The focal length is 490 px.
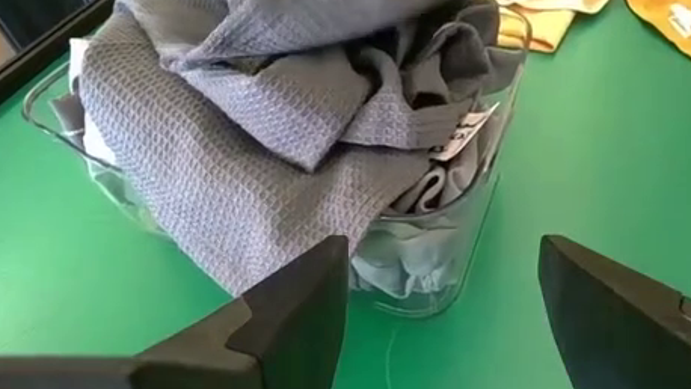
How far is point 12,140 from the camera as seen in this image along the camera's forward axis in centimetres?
44.1

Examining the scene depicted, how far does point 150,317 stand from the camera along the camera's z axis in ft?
1.003

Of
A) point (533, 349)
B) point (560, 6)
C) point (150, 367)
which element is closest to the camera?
point (150, 367)

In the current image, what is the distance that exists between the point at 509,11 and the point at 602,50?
93mm

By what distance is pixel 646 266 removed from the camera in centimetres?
26.7

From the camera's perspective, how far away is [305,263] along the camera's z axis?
91mm

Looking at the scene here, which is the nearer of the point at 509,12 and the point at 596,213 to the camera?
the point at 596,213

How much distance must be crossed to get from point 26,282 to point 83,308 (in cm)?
5.1

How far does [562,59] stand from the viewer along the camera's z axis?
0.398 metres

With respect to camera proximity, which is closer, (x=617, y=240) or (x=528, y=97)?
(x=617, y=240)

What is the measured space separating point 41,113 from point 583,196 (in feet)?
1.505

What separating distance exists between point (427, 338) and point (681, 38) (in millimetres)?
344

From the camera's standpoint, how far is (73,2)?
1.593 m

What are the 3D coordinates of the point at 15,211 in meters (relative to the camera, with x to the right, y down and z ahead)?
(-0.238, 0.012, 0.383)

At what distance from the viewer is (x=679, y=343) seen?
0.058 metres

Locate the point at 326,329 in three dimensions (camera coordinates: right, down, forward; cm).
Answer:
(-0.3, 2.4, 8.8)

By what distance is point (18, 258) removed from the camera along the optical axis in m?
0.353

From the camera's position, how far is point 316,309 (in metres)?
0.081

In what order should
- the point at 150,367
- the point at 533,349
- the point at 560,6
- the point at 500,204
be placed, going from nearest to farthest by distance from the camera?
the point at 150,367 → the point at 533,349 → the point at 500,204 → the point at 560,6

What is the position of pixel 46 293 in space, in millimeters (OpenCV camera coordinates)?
(-186, 61, 330)

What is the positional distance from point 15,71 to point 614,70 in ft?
1.804

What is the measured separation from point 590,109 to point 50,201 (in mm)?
411

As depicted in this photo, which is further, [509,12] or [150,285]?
[509,12]
